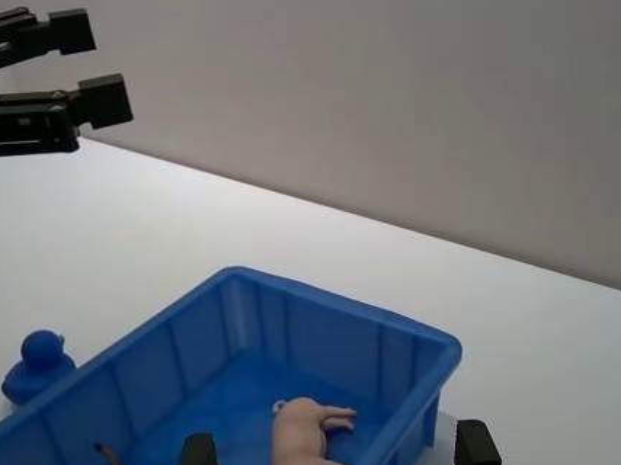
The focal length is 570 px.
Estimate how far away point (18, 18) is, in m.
0.272
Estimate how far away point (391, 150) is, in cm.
57.5
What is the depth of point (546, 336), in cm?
44.7
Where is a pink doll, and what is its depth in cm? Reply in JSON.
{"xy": [304, 459], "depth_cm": 31.7}
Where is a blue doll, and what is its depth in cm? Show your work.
Location: (38, 362)
Opposite edges: (2, 387), (63, 343)
Apparent size = sqrt((63 - 2)**2 + (387 - 343)**2) = 75 px
True size ~ 4.9 cm
Depth = focal length * true size / apparent size = 570 * 4.9 / 75 = 37.2 cm
